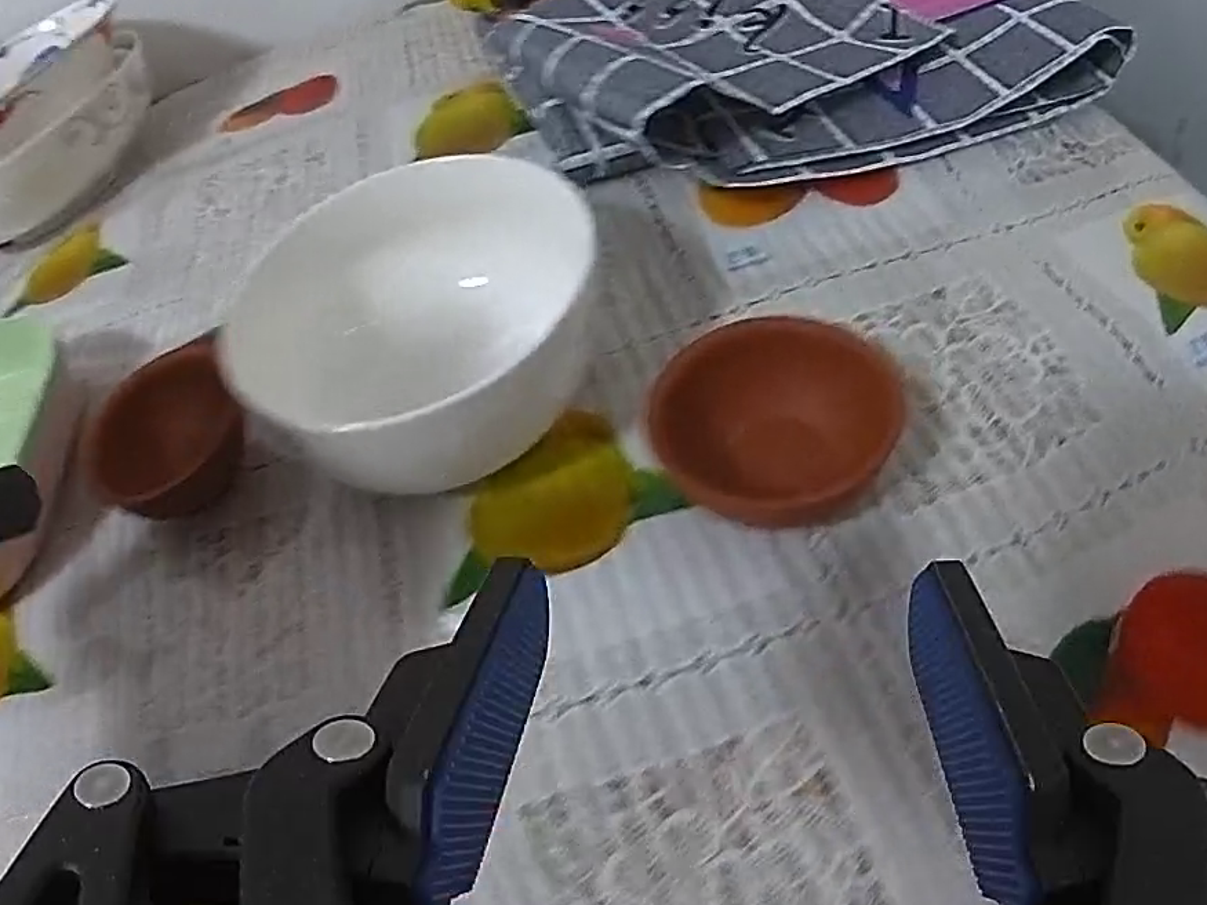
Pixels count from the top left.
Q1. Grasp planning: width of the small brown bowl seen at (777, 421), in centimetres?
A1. About 7.1 centimetres.

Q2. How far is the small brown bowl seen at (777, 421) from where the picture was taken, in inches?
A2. 10.0 inches or so.

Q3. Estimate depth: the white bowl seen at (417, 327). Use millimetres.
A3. About 296 millimetres from the camera.

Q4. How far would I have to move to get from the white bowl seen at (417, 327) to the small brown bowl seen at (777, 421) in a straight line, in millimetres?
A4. Approximately 139 millimetres.

